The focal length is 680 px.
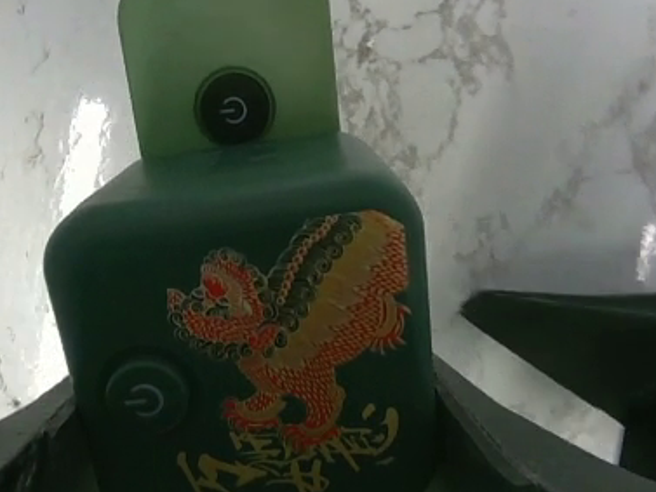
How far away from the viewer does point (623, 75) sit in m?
0.248

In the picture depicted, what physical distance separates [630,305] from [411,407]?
15.5 cm

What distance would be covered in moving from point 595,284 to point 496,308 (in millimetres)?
47

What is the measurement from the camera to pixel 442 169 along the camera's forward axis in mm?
248

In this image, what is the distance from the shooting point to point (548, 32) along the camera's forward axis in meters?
0.241

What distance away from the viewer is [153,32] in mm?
139

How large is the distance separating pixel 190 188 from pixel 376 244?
2.9 centimetres

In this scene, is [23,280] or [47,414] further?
[23,280]

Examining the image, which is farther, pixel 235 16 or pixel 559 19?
pixel 559 19

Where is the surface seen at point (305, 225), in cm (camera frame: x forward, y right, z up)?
(9.7, -0.3, 0.3)

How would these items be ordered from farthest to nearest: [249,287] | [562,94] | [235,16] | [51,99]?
[562,94] → [51,99] → [235,16] → [249,287]

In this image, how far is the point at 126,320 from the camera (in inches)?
3.86

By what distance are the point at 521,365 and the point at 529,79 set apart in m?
0.109

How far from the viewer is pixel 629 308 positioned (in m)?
0.231

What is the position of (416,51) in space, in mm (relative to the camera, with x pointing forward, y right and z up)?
(236, 29, 65)

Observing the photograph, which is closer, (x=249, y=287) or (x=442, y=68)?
(x=249, y=287)

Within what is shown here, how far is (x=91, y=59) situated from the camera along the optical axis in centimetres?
22.2

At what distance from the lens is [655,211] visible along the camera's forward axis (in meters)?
0.263

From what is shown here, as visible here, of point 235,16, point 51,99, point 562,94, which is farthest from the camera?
point 562,94

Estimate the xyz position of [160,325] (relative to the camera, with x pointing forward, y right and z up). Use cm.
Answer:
(9.9, -2.5, -1.2)

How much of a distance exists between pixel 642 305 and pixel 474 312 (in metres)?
0.055

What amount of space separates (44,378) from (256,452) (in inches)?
6.87

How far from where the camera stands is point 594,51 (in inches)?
9.62
